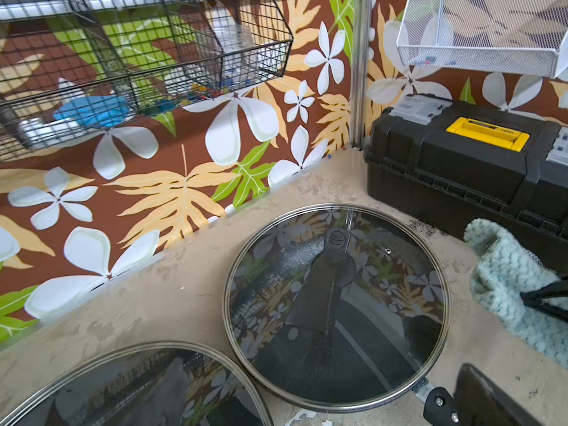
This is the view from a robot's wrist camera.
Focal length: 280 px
The approach-axis offset between the TCP and the cloth at [509, 272] is 14.1 centimetres.
To reach the pot lid at [160, 408], the hand has to go left.
In the left-right direction, the cloth at [509, 272] is displaced from the claw by 16.8 centimetres to the right.
From where the picture was taken, the pot lid at [160, 408] is about 8.1 centimetres away.
